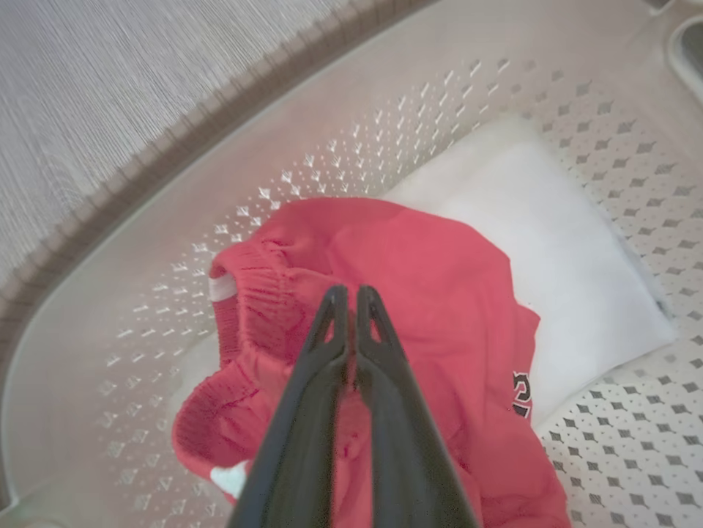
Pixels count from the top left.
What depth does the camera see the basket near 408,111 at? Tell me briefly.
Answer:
Approximately 169 millimeters.
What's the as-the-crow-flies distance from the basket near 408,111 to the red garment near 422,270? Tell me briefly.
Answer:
78 millimeters or so.
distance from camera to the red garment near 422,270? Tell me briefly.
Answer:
It's 179 millimeters away.
